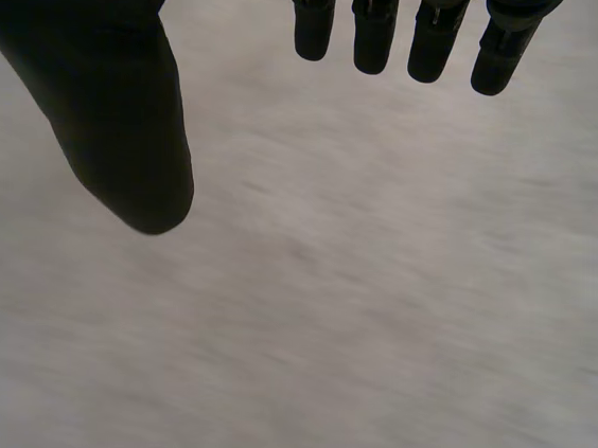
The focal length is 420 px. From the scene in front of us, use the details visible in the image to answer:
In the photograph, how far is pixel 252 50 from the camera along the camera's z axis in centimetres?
70.5

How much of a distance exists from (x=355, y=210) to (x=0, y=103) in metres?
0.560

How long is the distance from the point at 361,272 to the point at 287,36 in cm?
42.7

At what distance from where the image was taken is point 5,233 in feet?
1.854

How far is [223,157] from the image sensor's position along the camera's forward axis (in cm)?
64.1

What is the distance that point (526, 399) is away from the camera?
1.957 ft

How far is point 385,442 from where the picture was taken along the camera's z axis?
21.85 inches

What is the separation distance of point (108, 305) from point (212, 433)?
21.6 cm

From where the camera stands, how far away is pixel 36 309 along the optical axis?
21.38 inches

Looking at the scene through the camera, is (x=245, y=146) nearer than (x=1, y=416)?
No

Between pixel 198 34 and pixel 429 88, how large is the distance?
0.409m

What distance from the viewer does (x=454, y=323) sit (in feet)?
2.018

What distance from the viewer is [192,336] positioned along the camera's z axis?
1.839 ft

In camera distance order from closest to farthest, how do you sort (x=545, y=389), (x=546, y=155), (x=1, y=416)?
1. (x=1, y=416)
2. (x=545, y=389)
3. (x=546, y=155)

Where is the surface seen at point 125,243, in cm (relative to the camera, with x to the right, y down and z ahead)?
(-24.3, 2.7, 58.4)

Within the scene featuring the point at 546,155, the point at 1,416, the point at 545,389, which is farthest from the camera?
the point at 546,155

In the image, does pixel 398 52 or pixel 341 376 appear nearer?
pixel 341 376

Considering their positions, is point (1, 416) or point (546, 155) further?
point (546, 155)

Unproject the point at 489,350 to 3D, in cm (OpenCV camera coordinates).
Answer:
(27.8, 18.5, 61.1)

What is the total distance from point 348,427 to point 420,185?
37.6 centimetres

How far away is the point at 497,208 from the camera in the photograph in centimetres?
68.2

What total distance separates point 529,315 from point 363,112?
0.412 m

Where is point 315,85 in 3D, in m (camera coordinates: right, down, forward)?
(0.028, -0.234, 0.702)
